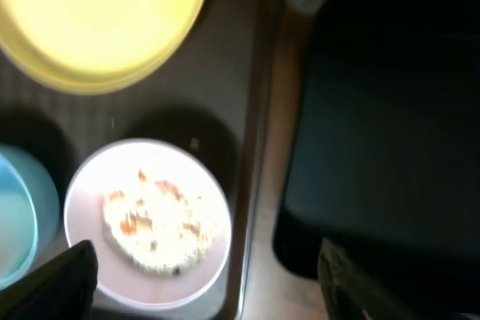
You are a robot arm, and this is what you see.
Q1. If the robot kept only the left half of the image, would the part of the shallow tray @ 391,133 still be visible?
(1) no
(2) yes
A1. 1

Q2. Would taping a card over the right half of the image leave the rice crumbs @ 153,227 mostly uncovered?
(1) yes
(2) no
A2. 1

